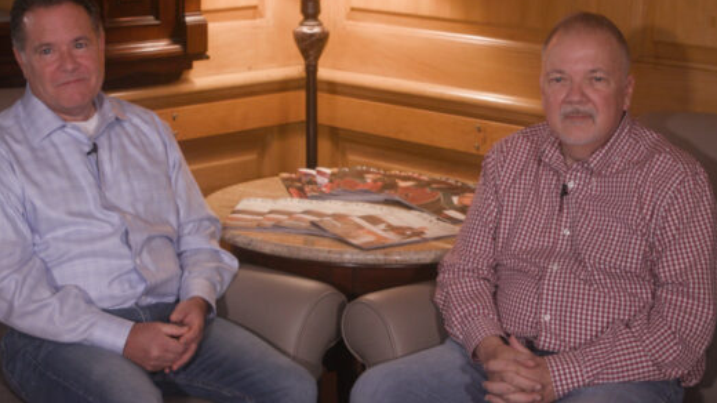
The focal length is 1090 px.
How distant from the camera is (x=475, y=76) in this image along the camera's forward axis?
10.8ft

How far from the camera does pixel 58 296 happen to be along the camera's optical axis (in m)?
2.06

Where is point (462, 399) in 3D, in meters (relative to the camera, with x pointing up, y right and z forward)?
(-0.38, 0.20, 2.08)

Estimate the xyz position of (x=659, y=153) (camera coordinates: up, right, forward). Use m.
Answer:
(0.09, 0.58, 2.10)

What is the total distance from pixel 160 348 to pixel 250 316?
0.99ft

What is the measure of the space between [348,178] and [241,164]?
75 cm

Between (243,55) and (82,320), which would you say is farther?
(243,55)

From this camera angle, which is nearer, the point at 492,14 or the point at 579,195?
the point at 579,195

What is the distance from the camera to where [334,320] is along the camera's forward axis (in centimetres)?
230

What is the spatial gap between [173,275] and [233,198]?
59 cm

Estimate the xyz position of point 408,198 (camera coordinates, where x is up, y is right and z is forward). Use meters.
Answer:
(0.01, 0.13, 2.78)

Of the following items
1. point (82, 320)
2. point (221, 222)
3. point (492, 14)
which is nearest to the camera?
point (82, 320)

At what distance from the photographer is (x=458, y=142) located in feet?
10.9

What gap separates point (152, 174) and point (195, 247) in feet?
0.60

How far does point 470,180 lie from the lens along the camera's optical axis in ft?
11.0

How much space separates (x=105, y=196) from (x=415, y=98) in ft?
4.66

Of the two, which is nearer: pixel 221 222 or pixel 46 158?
pixel 46 158

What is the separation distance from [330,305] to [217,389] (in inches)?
11.9

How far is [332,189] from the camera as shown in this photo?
284 centimetres

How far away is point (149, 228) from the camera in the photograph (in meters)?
2.25

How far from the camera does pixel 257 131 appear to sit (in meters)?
3.64

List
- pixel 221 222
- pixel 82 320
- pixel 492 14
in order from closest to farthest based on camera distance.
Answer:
pixel 82 320 → pixel 221 222 → pixel 492 14

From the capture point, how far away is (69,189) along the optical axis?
2150 mm
